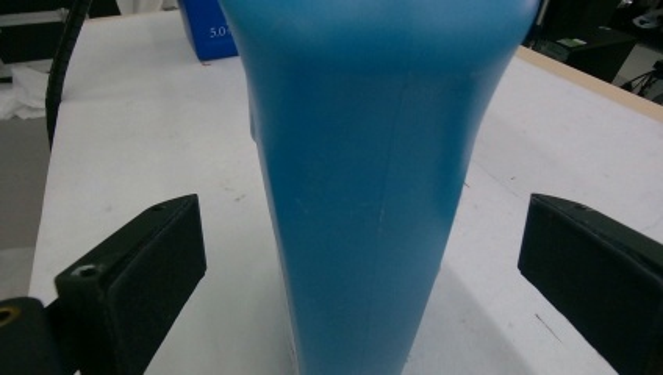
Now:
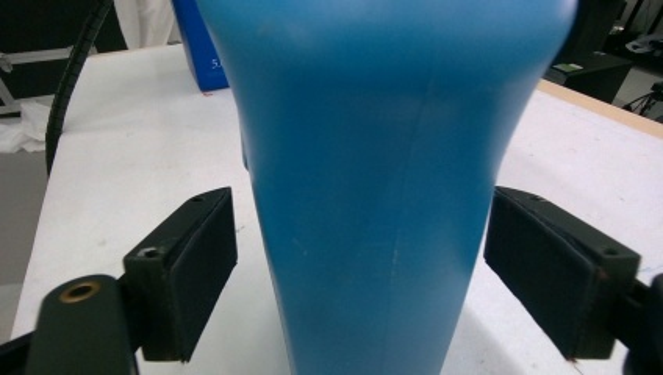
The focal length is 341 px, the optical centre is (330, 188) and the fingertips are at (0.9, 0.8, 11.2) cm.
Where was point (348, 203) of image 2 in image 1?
[343, 173]
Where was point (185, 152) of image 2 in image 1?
[185, 122]
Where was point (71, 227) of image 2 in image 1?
[77, 193]
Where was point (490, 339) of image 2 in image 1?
[472, 302]
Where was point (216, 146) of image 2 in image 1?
[215, 116]
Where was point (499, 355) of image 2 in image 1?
[480, 316]
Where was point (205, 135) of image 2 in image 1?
[204, 105]
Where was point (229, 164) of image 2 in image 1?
[228, 135]
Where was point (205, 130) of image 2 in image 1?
[204, 100]
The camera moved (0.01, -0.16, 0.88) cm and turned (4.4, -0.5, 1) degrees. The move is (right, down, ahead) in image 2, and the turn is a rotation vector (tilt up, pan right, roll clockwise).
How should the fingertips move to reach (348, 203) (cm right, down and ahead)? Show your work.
Match in image 1: (343, 173)
Lens distortion: small
Without the rotation = (343, 173) rotated by (-4.4, 0.5, -1) degrees = (346, 199)
Shift in y = 199 - 203 = -4 px, too small to triangulate
Depth by eye ≈ 5.6 cm
Right of the camera = (x - centre x) * depth / focal length = (348 - 330) * 5.6 / 341 = 0.3 cm
Down from the camera = (y - centre y) * depth / focal length = (203 - 188) * 5.6 / 341 = 0.2 cm
From the fingertips = (right, down, depth) - fingertips = (0.3, 0.2, 5.6) - (0.9, 0.8, 11.2) = (-0.6, -0.6, -5.6) cm
Would closing now pinch that exact spot? no
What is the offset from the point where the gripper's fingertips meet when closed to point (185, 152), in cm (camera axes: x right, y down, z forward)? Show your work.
Match in image 1: (185, 122)
Lens distortion: small
Without the rotation = (185, 122) rotated by (-4.4, 0.5, -1) degrees = (189, 151)
Shift in x = 189 - 185 = 4 px, too small to triangulate
Depth by eye ≈ 30.2 cm
Right of the camera = (x - centre x) * depth / focal length = (185 - 330) * 30.2 / 341 = -12.8 cm
Down from the camera = (y - centre y) * depth / focal length = (152 - 188) * 30.2 / 341 = -3.2 cm
From the fingertips = (right, down, depth) - fingertips = (-12.8, -3.2, 30.2) - (0.9, 0.8, 11.2) = (-13.7, -4.0, 19.0) cm
Would closing now pinch that exact spot? no
